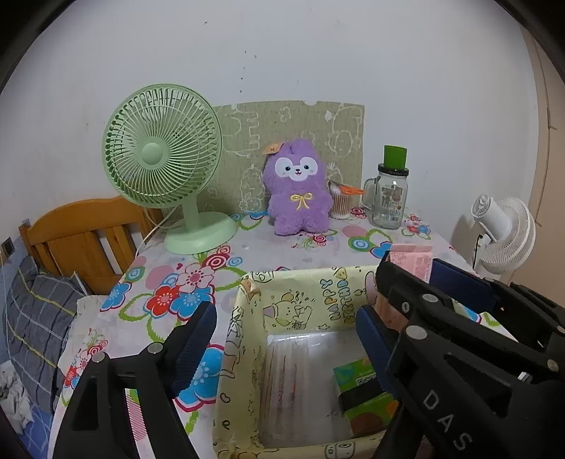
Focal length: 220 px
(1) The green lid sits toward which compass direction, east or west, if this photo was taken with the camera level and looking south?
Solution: west
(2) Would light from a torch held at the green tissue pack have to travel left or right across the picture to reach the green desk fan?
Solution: left
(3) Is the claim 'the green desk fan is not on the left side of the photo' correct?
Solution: no
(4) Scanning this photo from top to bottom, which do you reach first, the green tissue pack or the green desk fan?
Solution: the green desk fan
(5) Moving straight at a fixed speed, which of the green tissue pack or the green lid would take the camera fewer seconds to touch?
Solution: the green tissue pack
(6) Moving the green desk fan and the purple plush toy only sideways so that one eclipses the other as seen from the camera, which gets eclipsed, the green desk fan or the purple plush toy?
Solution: the purple plush toy
